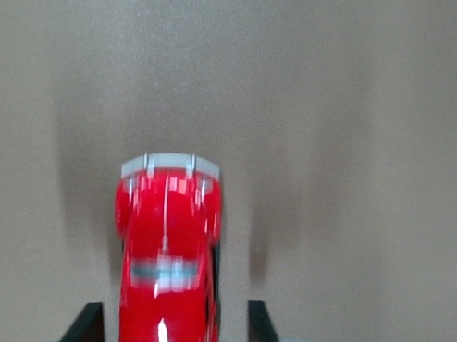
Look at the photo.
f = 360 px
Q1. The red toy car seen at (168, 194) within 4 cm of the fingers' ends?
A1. no

